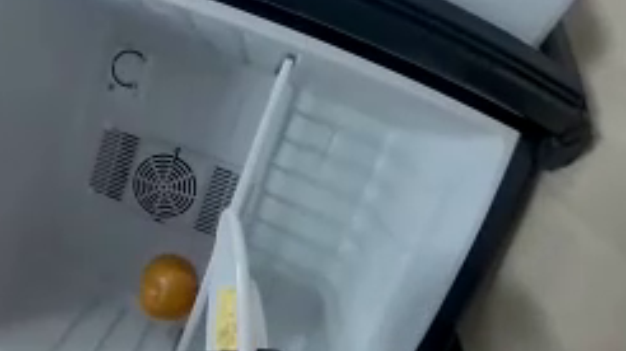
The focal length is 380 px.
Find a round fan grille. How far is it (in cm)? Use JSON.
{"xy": [164, 184], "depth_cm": 47.7}
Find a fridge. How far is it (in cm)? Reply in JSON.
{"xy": [276, 11], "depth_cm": 23.5}
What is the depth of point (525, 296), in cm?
24.6
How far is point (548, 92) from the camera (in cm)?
22.2
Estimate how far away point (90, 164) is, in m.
0.48
